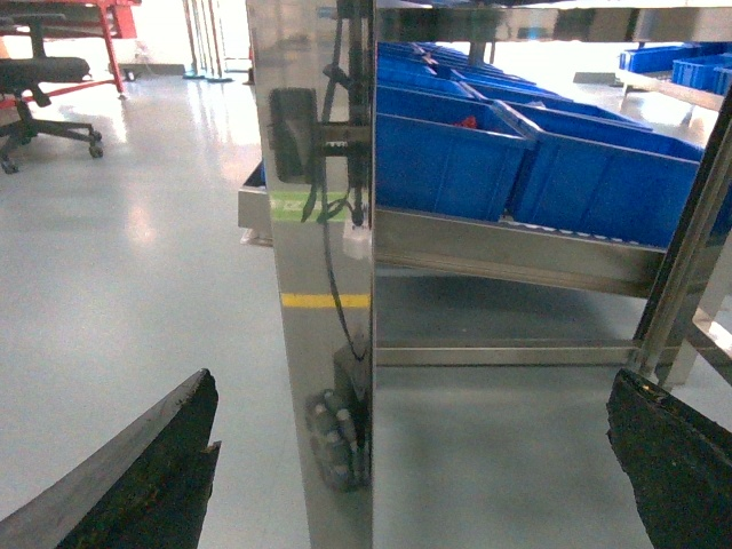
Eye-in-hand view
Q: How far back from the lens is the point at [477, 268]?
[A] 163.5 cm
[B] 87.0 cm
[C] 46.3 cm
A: B
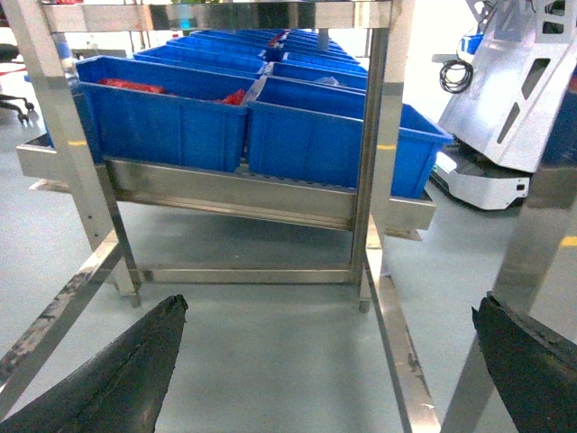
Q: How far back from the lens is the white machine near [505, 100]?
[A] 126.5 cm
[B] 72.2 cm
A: A
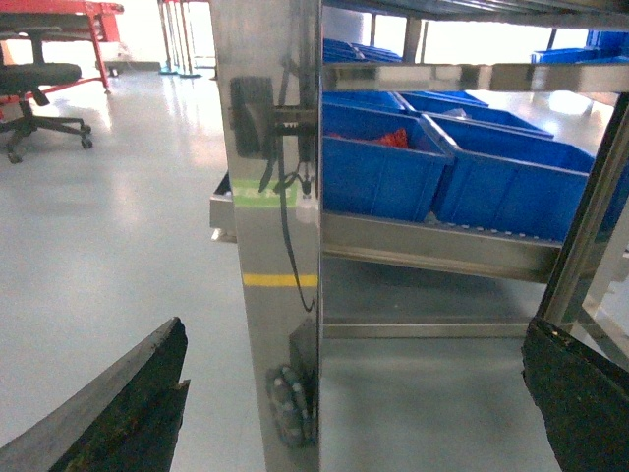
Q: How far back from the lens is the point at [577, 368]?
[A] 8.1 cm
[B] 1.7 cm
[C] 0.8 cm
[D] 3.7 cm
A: A
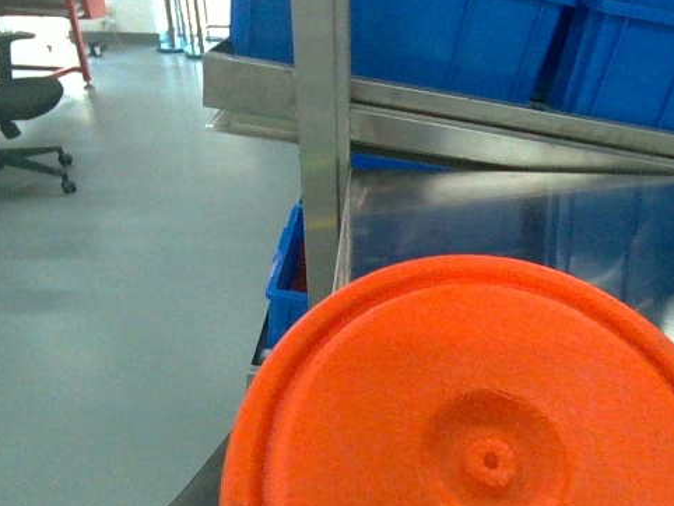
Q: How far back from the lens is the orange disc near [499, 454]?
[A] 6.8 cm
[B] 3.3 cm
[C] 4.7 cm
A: A
